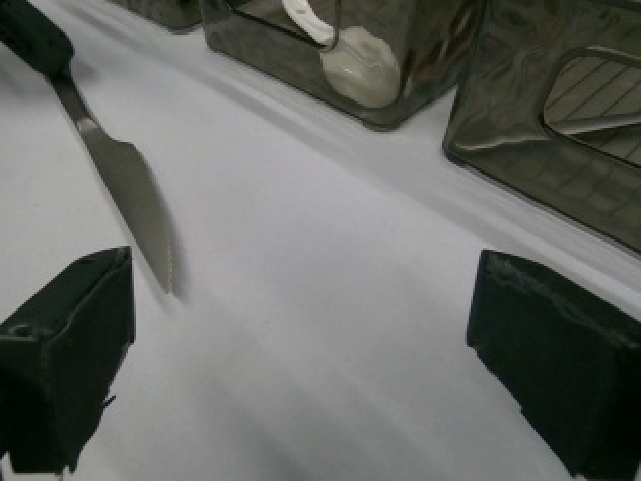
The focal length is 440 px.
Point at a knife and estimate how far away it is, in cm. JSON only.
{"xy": [23, 29], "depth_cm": 24.3}
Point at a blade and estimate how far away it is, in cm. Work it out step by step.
Location: (118, 161)
Edges: (106, 186), (145, 165)
Span in the image = sqrt((145 - 106)**2 + (186 - 165)**2) = 44 px
Actual span ~ 2.1 cm
Distance = focal length * actual span / span in the image = 440 * 2.1 / 44 = 21.0 cm
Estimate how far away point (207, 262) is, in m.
0.170
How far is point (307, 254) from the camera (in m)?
0.168
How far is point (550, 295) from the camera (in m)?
0.074
